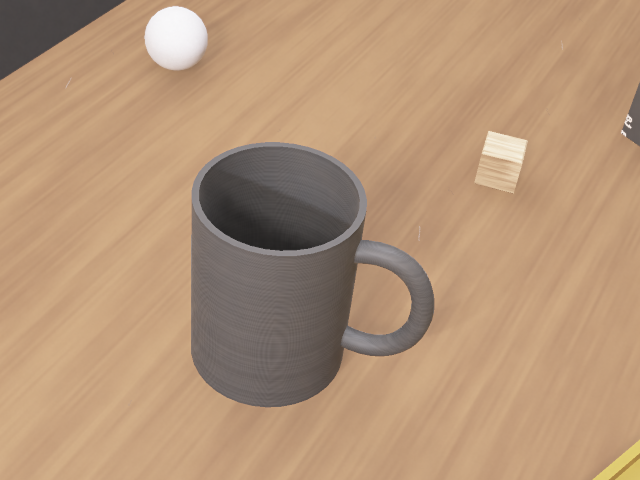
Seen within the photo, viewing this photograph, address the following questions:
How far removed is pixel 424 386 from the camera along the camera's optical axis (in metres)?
0.463

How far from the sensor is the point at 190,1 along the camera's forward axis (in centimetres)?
70.4

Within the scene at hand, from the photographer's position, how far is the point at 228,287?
0.401m

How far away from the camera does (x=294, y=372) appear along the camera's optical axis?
0.433m

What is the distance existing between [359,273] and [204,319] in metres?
0.114

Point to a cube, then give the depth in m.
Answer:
(501, 162), 0.564 m

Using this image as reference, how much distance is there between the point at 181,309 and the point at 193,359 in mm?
35

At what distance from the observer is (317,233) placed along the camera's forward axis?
1.508 feet

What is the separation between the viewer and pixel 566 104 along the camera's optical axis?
2.135ft

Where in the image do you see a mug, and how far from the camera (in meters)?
(285, 298), 0.399 meters

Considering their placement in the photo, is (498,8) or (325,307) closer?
(325,307)

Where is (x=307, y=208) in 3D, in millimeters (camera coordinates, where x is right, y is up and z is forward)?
(-6, 14, 454)

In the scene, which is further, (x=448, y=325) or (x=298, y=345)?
(x=448, y=325)

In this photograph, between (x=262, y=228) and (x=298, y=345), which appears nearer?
(x=298, y=345)

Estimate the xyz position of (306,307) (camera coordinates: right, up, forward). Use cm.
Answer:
(-0.6, -2.8, 40.6)

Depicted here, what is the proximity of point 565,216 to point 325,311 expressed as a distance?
0.685ft

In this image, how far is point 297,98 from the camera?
0.627 meters

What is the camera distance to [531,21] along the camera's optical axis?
2.388 ft

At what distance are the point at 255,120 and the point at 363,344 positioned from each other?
0.210 m
